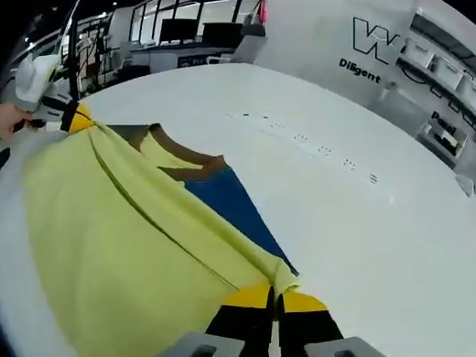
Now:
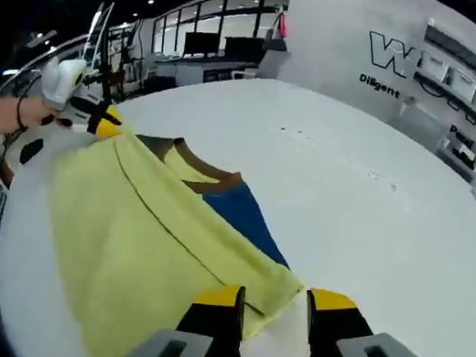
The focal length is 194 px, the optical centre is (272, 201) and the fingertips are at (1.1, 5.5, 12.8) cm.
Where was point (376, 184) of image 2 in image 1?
[354, 175]
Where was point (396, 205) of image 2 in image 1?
[377, 196]
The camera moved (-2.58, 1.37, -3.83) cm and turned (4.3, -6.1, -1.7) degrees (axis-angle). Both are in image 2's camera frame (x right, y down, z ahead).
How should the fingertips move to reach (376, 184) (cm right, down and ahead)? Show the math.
Match in image 1: (354, 175)
Lens distortion: too large to triangulate
Depth ≈ 27.6 cm
Right of the camera ≈ 16.6 cm
Down from the camera ≈ -2.7 cm
From the fingertips = (right, down, depth) - fingertips = (16.6, -2.7, 27.6) - (1.1, 5.5, 12.8) = (15.5, -8.2, 14.8) cm
Between the fingers? no
